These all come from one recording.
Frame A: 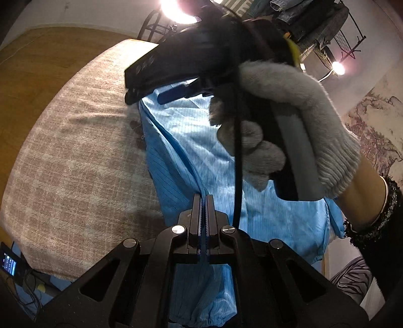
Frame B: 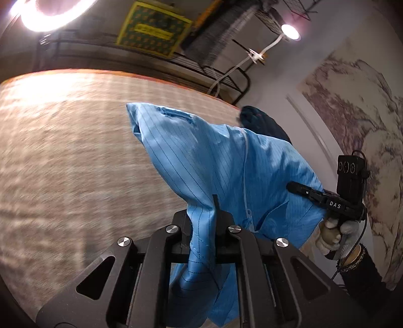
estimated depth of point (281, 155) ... 22.9 cm.
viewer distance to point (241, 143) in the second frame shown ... 19.3 cm.
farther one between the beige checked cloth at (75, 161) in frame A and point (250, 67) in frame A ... The beige checked cloth at (75, 161) in frame A.
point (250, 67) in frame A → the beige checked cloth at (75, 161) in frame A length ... 19.8 cm.
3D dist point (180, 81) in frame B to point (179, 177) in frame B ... 128.7 cm.
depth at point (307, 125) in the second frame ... 102.6 cm.
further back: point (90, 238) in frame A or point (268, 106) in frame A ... Point (90, 238) in frame A.
